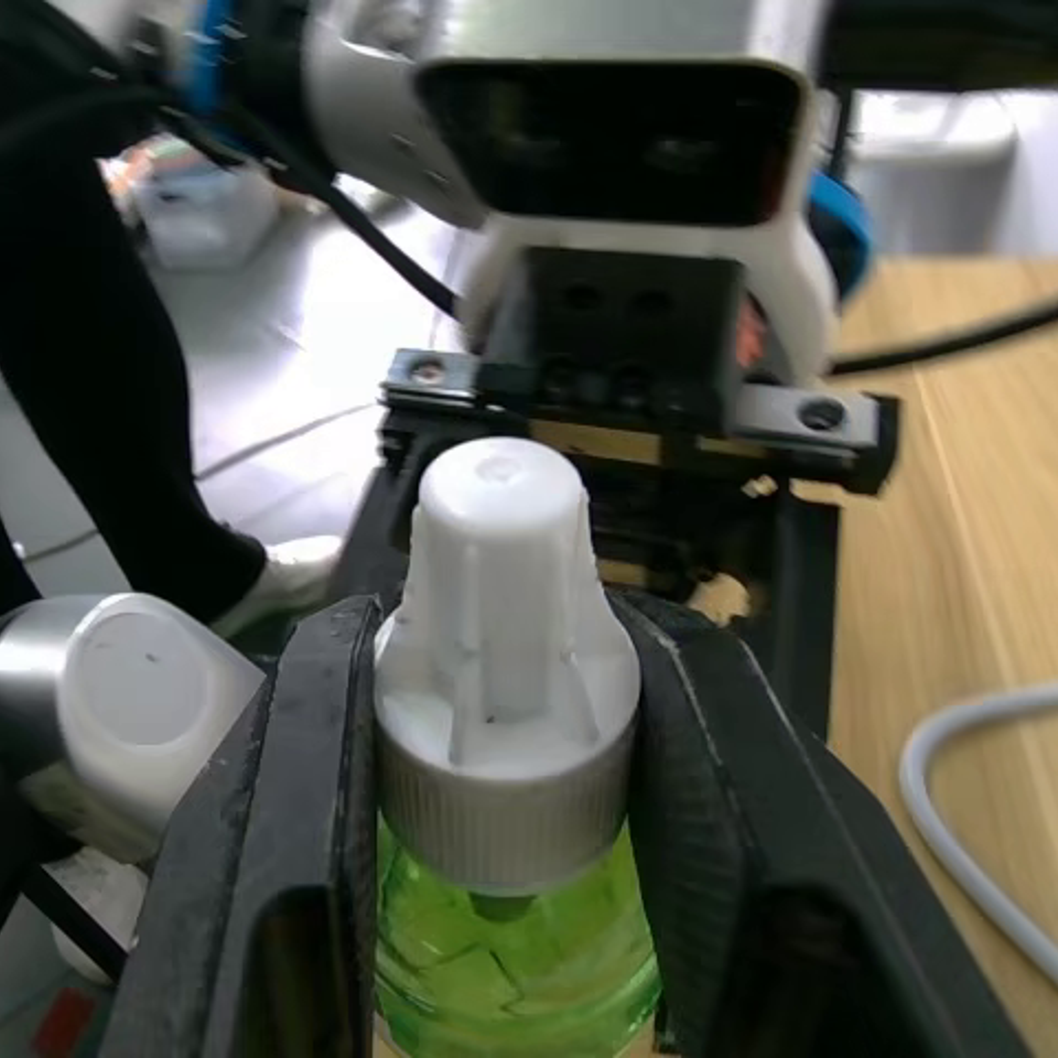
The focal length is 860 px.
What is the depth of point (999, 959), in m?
0.251
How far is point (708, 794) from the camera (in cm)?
6.5
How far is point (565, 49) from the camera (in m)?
0.091
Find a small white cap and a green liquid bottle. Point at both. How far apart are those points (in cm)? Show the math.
Small white cap: pixel (503, 655), depth: about 7.5 cm
Green liquid bottle: pixel (547, 975), depth: about 9.3 cm
Offset in the image plane: about 3.8 cm
Depth offset = 9.3 - 7.5 = 1.8 cm
Straight-line distance = sqrt(offset in the image plane^2 + depth offset^2) = sqrt(3.8^2 + 1.8^2) = 4.2 cm
